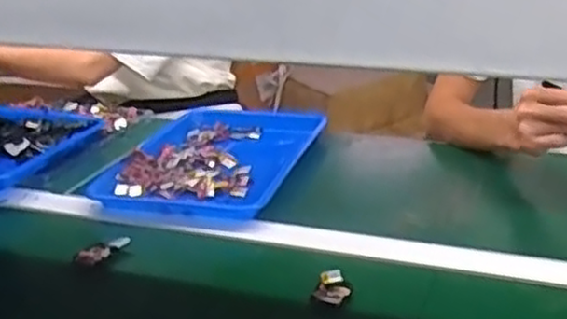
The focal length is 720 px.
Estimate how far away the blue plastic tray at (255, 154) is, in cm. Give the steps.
Edge pixels: (86, 195), (325, 118)
True span ≈ 36.6 cm
Apparent span = √((325 - 86)² + (195 - 118)²) = 251 px
Distance from the camera = focal length × true span / apparent span = 720 × 36.6 / 251 = 105.0 cm
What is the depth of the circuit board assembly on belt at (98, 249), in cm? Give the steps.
Edge pixels: (73, 262), (131, 238)
True span ≈ 7.2 cm
Apparent span = √((131 - 73)² + (262 - 238)²) = 63 px
Distance from the camera = focal length × true span / apparent span = 720 × 7.2 / 63 = 82.3 cm
